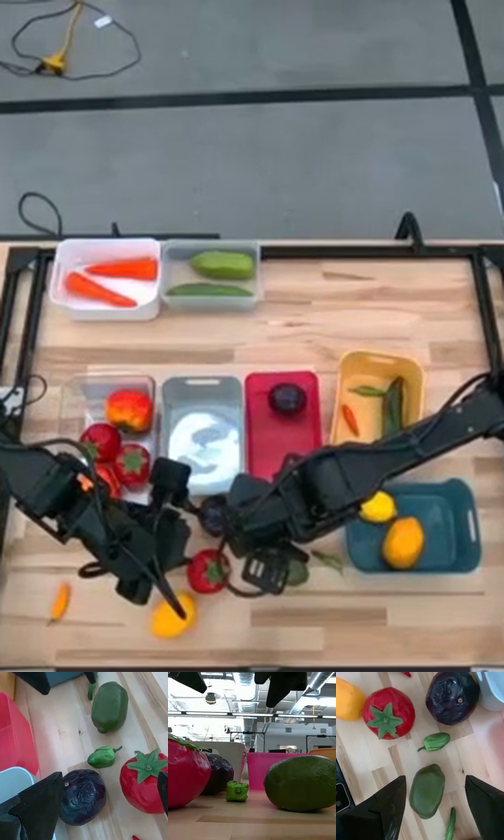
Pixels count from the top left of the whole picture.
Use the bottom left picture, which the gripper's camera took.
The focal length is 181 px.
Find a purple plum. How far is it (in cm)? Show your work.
Location: (83, 795)
Opposite edges: (81, 824), (86, 769)
Apparent size = √((86 - 81)² + (824 - 769)²) = 55 px
True size ≈ 6.2 cm
Depth = focal length × true size / apparent size = 181 × 6.2 / 55 = 20.4 cm
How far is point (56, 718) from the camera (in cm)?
30.4
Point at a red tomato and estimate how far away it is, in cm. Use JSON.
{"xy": [151, 781], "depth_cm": 17.7}
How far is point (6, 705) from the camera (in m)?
0.28
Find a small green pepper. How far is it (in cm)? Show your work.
Location: (103, 756)
Opposite edges: (104, 746), (104, 767)
Apparent size = 767 - 746 = 21 px
True size ≈ 2.9 cm
Depth = focal length × true size / apparent size = 181 × 2.9 / 21 = 25.0 cm
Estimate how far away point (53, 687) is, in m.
0.33
